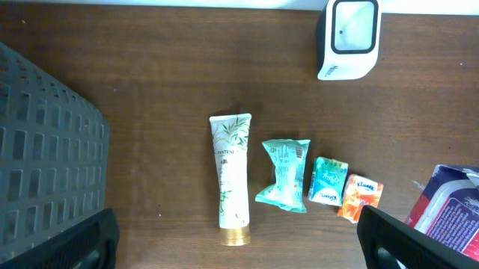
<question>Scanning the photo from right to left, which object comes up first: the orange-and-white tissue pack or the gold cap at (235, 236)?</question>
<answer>The orange-and-white tissue pack.</answer>
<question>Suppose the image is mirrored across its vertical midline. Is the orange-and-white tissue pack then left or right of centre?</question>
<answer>Left.</answer>
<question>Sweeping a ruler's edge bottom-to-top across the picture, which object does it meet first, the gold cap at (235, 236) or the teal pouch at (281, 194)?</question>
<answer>The gold cap.</answer>
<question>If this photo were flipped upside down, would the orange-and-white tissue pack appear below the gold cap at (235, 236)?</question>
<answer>Yes.</answer>
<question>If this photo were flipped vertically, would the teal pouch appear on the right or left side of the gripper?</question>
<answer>Right.</answer>
